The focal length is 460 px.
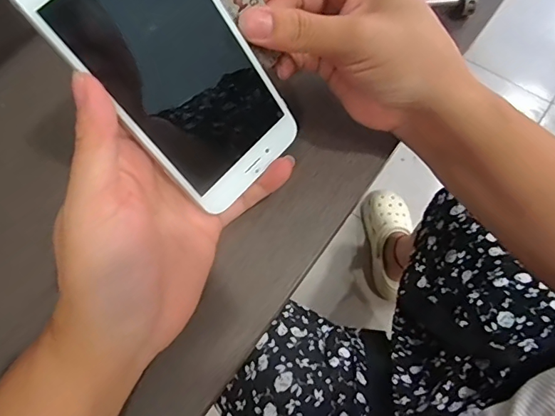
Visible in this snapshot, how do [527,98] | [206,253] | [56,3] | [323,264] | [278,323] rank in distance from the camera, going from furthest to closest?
[527,98]
[323,264]
[278,323]
[206,253]
[56,3]

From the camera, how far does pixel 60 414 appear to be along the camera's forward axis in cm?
17.0

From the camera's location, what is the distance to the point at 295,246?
0.246m

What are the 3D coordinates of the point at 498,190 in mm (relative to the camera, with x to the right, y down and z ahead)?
(117, -11, 253)

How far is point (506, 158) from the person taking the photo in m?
0.235

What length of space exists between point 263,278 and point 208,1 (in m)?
0.136

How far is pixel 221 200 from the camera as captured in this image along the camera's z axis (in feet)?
0.741

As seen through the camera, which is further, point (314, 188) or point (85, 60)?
point (314, 188)

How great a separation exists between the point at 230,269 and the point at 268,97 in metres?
0.089

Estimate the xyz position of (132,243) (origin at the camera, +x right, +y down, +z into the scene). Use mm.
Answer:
(-55, 13, 171)

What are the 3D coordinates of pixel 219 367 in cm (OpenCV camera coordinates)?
(-2.8, 7.4, 22.4)

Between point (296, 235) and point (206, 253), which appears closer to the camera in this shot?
point (206, 253)

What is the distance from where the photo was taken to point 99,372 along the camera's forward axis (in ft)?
0.574

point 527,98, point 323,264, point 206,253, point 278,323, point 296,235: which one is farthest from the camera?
point 527,98

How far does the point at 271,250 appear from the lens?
0.800 feet

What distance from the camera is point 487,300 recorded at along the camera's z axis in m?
0.561

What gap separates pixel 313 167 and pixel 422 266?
0.436 metres

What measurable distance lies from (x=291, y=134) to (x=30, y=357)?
150 mm

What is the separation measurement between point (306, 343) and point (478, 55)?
1.145 metres

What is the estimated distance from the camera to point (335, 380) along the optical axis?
51.6cm

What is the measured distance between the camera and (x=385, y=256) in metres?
1.035

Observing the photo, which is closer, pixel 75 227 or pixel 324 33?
pixel 75 227

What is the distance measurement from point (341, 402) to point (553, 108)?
1.122 metres
